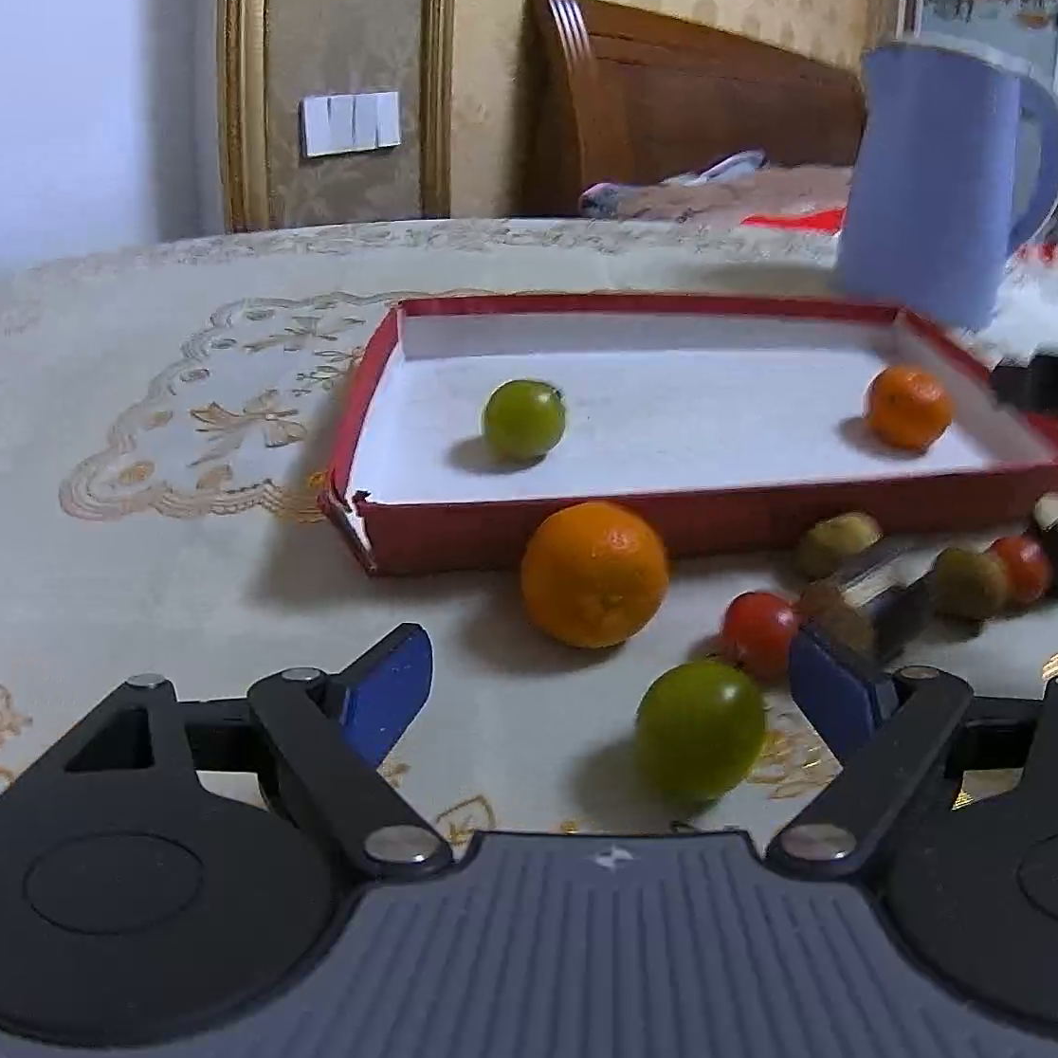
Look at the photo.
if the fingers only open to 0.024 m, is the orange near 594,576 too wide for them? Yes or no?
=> yes
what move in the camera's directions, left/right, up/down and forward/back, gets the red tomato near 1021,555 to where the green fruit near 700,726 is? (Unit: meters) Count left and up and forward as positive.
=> 0.132, -0.026, -0.079
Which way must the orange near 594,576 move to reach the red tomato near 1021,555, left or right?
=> right
